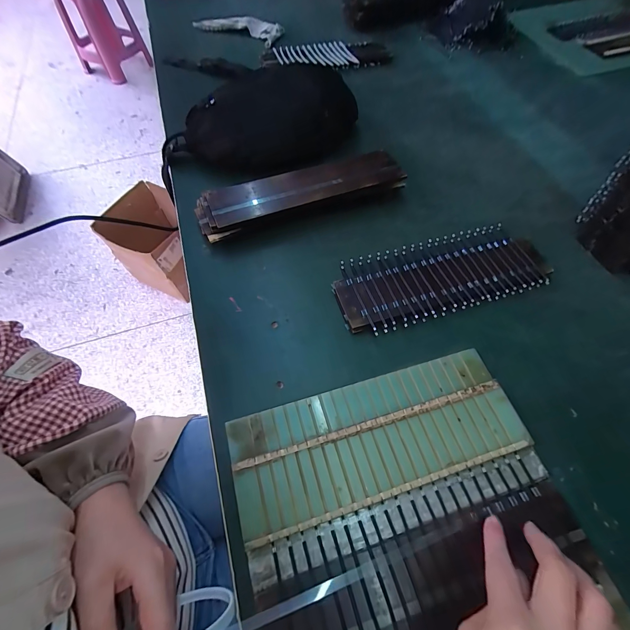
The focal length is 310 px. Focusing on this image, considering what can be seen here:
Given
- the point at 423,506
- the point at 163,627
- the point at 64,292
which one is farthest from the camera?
the point at 64,292

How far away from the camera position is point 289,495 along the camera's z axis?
26.1 centimetres

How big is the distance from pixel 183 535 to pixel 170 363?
0.80 meters

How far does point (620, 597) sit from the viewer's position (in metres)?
0.23

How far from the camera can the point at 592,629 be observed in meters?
0.17

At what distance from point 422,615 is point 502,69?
87.3cm

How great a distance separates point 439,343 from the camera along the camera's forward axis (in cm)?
33.5

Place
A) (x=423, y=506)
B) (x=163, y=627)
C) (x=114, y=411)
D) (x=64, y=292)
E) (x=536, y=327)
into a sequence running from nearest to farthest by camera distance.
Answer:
1. (x=163, y=627)
2. (x=423, y=506)
3. (x=114, y=411)
4. (x=536, y=327)
5. (x=64, y=292)

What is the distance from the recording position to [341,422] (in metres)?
0.29

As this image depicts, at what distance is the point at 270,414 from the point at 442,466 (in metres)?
0.16

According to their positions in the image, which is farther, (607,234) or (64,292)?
(64,292)

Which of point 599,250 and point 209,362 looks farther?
point 599,250

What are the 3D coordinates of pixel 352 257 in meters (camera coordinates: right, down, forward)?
(0.047, -0.071, 0.384)

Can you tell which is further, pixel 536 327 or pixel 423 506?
pixel 536 327

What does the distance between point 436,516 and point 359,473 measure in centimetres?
7.1

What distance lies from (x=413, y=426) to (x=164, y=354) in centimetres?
102.0

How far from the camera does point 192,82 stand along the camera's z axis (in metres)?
0.59

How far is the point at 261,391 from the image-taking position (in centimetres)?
30.9

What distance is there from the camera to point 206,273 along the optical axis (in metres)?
0.37

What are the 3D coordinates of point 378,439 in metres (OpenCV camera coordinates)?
(0.058, 0.115, 0.284)

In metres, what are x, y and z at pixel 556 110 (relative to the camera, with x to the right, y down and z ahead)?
(0.449, -0.379, 0.570)

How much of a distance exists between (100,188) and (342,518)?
168.0 centimetres

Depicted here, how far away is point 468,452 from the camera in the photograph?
28.0cm
